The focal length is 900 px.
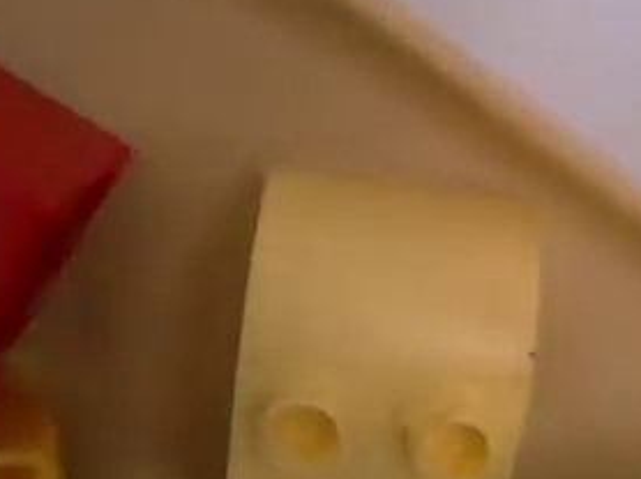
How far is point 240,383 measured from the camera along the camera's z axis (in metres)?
0.098

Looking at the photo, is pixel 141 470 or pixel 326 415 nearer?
pixel 326 415

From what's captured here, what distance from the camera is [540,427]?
4.72 inches

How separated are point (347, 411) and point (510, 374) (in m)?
0.018

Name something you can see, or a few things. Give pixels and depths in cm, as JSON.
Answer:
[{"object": "curved yellow block", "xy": [381, 397], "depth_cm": 9.7}]

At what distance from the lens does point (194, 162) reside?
11.2cm

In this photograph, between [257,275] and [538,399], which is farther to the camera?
[538,399]

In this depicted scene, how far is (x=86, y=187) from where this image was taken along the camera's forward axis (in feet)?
0.307

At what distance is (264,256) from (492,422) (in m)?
0.030

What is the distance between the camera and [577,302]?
114 mm

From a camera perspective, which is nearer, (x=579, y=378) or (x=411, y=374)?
(x=411, y=374)

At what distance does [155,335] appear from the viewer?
4.67 inches

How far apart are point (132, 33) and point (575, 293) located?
62 millimetres

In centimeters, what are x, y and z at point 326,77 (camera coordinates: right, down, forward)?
(0.1, -1.9, 10.8)

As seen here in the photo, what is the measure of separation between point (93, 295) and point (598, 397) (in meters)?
0.067

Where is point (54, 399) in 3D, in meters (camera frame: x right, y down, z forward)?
(-0.034, 0.021, 0.122)

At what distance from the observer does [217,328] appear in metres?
0.118

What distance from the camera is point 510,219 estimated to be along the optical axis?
103 millimetres
